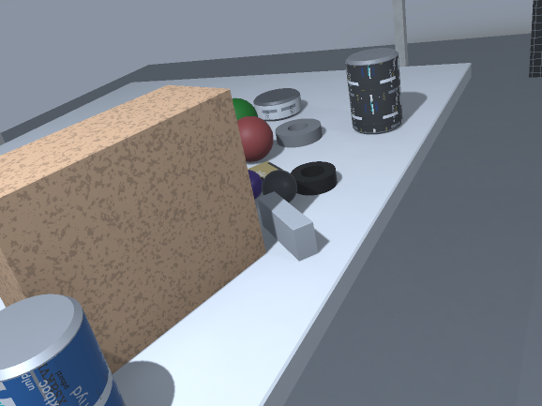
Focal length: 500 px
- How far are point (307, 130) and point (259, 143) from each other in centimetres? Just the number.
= 9.4
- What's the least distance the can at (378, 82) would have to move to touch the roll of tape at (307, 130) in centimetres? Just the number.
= 4.7
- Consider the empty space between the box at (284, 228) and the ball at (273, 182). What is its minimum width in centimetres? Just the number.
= 1.8
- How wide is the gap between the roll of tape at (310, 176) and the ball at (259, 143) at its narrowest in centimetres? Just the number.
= 7.7
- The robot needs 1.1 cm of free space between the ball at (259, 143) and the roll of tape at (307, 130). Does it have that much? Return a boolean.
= True
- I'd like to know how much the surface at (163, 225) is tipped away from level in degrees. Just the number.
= 90
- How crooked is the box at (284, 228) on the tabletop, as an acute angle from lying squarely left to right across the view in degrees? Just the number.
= 64
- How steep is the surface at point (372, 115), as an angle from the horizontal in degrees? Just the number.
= 90
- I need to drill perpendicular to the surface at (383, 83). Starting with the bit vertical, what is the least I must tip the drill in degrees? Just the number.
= 90
